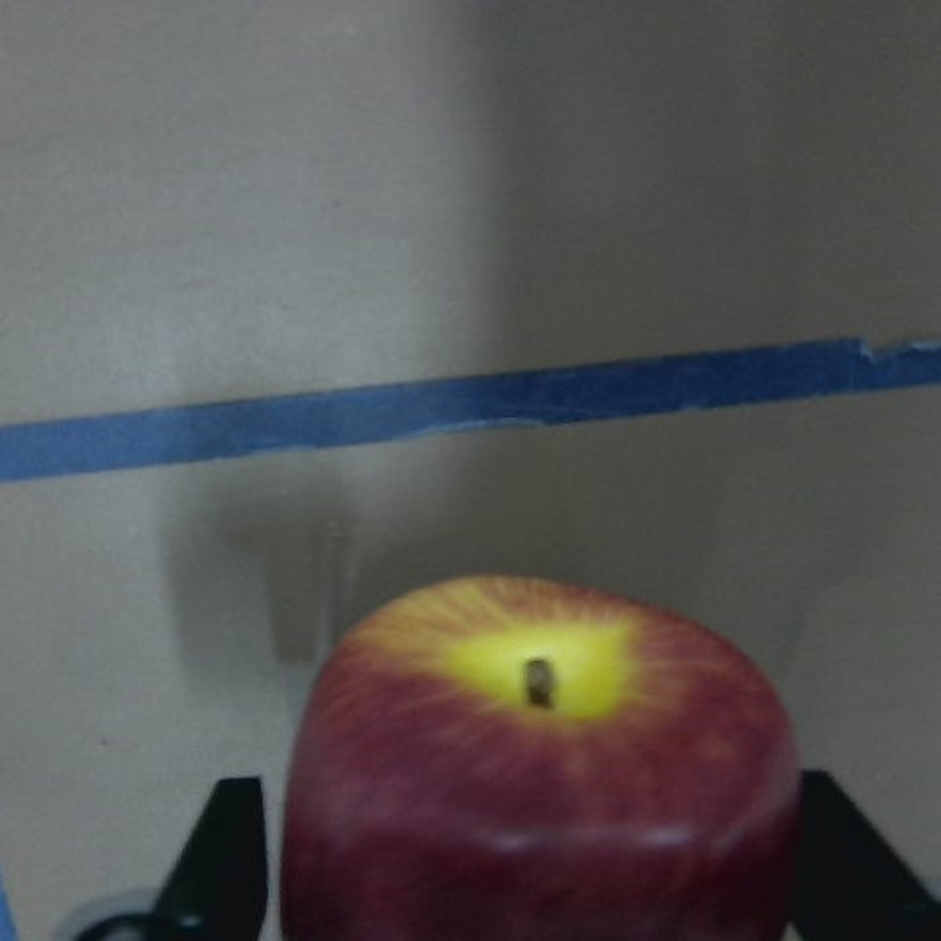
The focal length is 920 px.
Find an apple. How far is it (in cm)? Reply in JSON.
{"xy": [532, 759], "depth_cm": 12.7}
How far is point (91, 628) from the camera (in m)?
0.174
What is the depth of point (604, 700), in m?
0.138
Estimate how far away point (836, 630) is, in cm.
18.0
